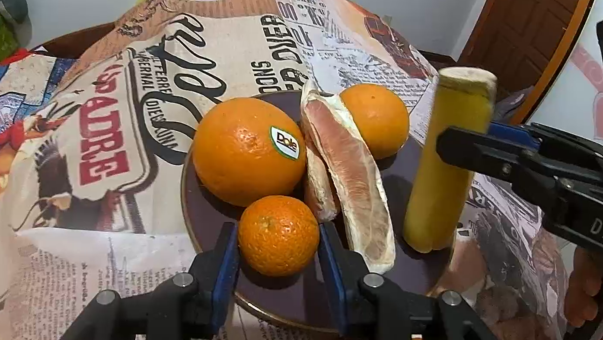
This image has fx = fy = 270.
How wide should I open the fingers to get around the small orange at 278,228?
3.5 centimeters
